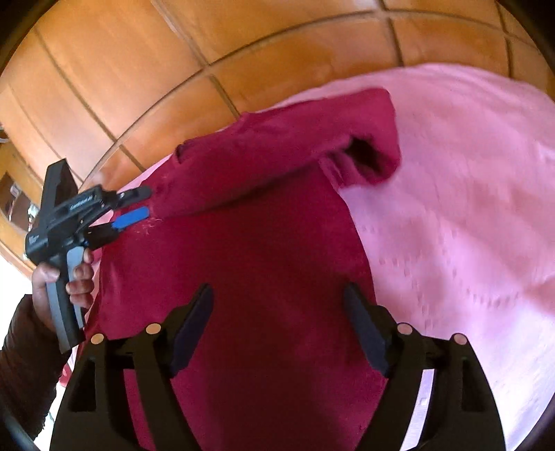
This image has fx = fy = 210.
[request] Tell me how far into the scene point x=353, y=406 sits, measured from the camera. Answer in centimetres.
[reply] 7.5 cm
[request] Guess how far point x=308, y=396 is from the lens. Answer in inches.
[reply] 3.4 in
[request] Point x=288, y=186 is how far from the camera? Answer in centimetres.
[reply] 16.6 cm
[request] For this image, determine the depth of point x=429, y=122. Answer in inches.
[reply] 6.1 in
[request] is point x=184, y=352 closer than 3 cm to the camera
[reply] no
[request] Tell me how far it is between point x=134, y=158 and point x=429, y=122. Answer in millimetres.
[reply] 676 mm
